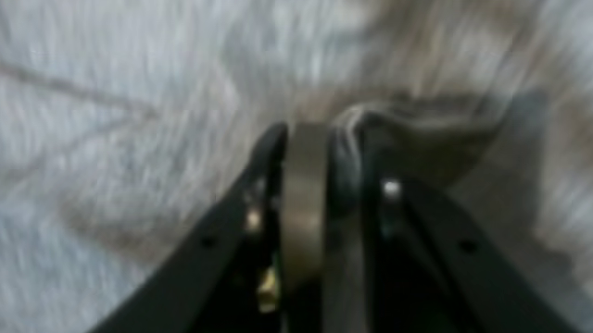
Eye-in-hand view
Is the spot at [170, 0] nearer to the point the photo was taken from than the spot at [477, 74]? no
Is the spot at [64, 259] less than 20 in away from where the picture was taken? yes
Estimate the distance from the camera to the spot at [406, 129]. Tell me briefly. Depth: 5.0 in.
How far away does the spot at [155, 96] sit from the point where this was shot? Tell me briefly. 5.9 in or so.
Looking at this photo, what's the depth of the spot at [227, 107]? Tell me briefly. The spot at [227, 107] sits about 5.7 in away.
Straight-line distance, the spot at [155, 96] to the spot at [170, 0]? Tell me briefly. It's about 1.1 in.
